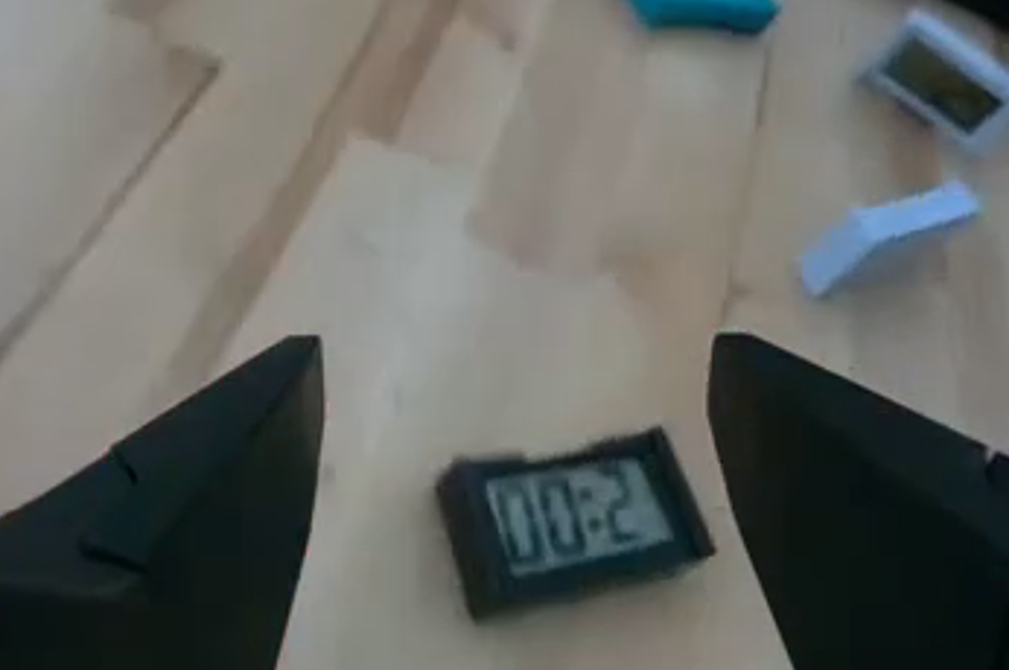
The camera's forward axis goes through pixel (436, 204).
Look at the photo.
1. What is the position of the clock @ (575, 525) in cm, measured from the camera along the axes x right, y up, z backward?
(3.3, -7.7, -22.5)
